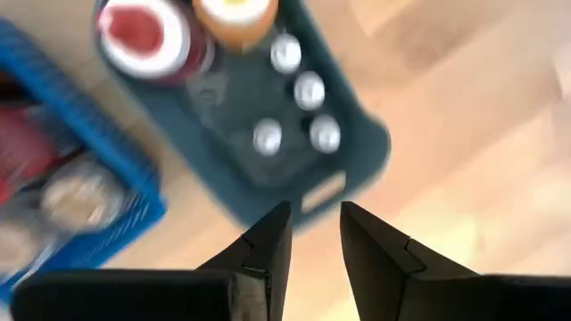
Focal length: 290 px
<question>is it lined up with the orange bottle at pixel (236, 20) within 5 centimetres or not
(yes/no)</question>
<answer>no</answer>
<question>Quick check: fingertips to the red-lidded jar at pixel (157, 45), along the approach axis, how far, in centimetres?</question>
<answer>1.0</answer>
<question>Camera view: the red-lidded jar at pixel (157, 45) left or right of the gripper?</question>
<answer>left</answer>
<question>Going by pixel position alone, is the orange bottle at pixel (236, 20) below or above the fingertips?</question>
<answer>above</answer>
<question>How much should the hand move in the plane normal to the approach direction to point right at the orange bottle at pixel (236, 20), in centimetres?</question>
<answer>left 2.9 / up 6.8</answer>
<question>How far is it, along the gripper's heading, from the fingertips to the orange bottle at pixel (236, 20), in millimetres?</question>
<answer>20</answer>
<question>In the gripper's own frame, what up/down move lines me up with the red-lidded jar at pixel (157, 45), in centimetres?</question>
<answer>up 6.0</answer>
